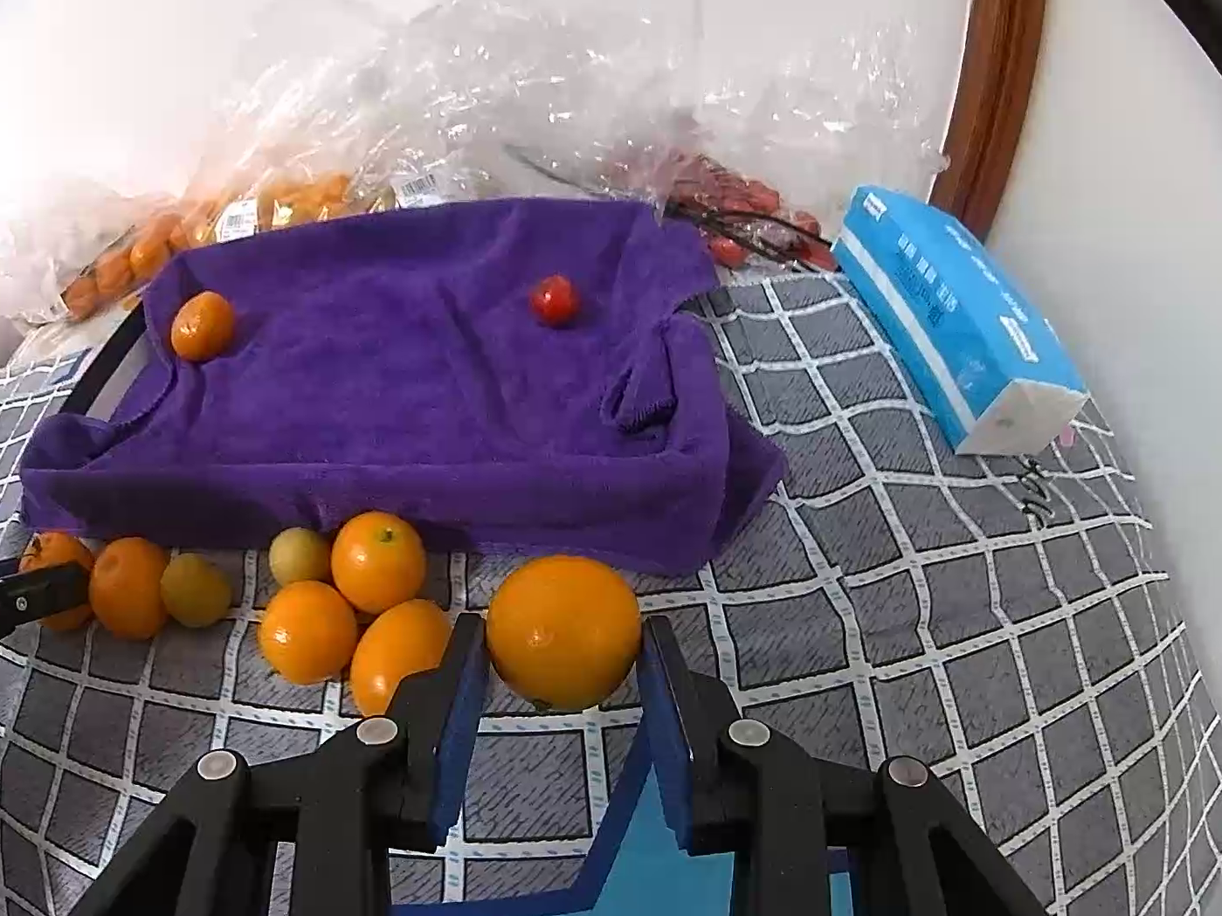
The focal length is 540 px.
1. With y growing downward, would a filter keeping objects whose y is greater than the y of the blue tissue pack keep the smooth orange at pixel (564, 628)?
yes
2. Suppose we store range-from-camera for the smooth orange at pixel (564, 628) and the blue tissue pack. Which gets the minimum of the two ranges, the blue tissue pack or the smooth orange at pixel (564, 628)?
the smooth orange
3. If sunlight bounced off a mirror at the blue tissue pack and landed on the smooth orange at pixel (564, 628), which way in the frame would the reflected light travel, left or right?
left
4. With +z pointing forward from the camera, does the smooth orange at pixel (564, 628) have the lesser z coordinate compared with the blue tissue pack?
yes
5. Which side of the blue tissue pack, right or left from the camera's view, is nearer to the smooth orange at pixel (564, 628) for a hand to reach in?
left
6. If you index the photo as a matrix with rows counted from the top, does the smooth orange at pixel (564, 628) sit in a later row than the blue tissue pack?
yes
